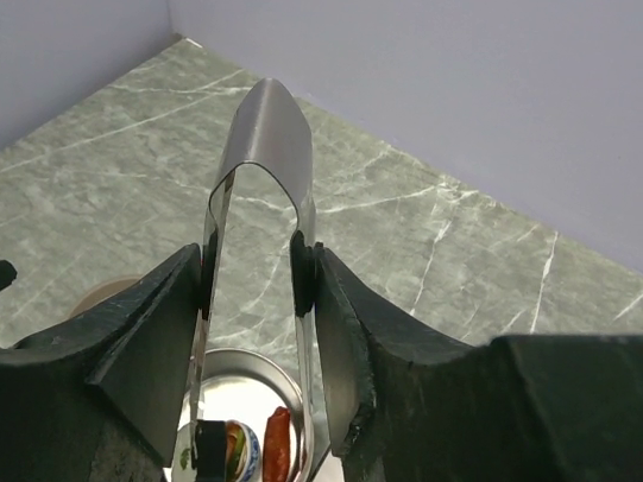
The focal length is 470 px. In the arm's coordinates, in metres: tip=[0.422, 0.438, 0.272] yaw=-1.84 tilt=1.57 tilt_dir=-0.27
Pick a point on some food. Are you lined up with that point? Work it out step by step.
Food: at (277, 430)
Where the gripper would land, going straight down: (267, 436)
Offset right in the image ≈ 0.006 m
Offset up in the image ≈ 0.004 m
Image right, in the arm's axes = (cos(yaw), sin(yaw)) = (cos(-1.84), sin(-1.84)) = (-0.266, -0.964)
Image up, in the arm's axes = (-sin(yaw), cos(yaw)) = (0.964, -0.266)
Move = offset right × image right + offset up × image up = 0.006 × (-0.266, -0.964) + 0.004 × (0.964, -0.266) = (0.002, -0.007) m
New position = tip + move = (0.422, 0.438) + (0.002, -0.007) = (0.424, 0.431) m
Length of the move = √(0.002² + (-0.007)²) = 0.007 m
Lined up (within 0.02 m)? 0.007 < 0.02, so yes
